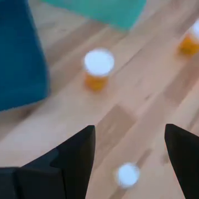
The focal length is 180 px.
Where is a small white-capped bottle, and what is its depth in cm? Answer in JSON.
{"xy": [127, 175], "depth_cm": 22.5}
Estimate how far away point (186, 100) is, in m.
0.358
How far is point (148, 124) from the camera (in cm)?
32.3
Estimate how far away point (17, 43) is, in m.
0.331
